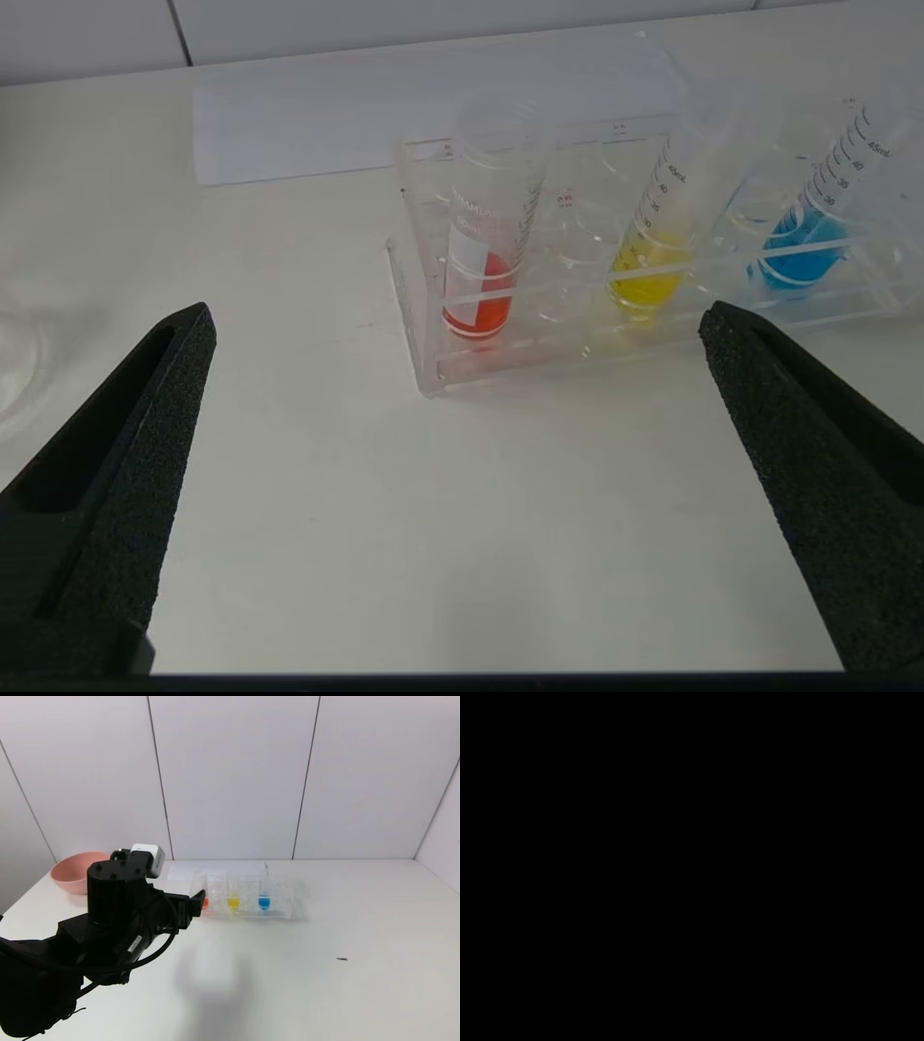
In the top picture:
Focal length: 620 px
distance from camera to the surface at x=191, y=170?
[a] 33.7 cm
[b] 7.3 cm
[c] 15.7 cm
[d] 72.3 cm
[a] 33.7 cm
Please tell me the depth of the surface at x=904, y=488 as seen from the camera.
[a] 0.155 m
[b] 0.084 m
[b] 0.084 m
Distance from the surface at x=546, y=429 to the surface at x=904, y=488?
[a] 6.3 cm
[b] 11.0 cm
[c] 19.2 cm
[c] 19.2 cm
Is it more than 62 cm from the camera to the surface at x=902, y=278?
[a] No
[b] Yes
[a] No
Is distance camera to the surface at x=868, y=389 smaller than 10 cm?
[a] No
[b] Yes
[a] No
